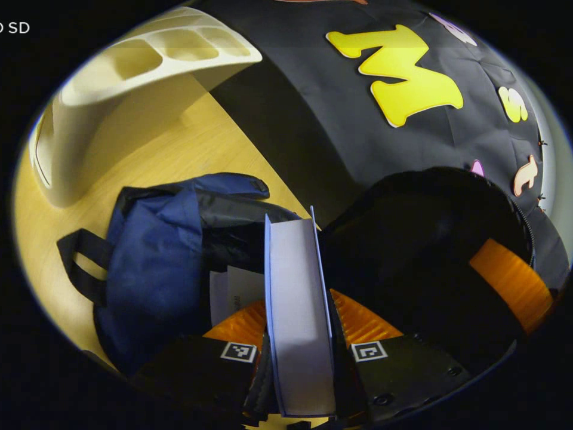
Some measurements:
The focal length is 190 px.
For the book at pixel (298, 311) and the point at (282, 140), which is farther from the camera?
A) the book at pixel (298, 311)
B) the point at (282, 140)
B
For the point at (314, 88) and the point at (280, 355), which is farther from the camera?
A) the point at (280, 355)
B) the point at (314, 88)
B
For the point at (273, 122) and the point at (312, 331), which is farther from the camera?
A) the point at (273, 122)
B) the point at (312, 331)
A
For the point at (314, 306) and the point at (251, 129), which is farther from the camera?
A) the point at (251, 129)
B) the point at (314, 306)
A
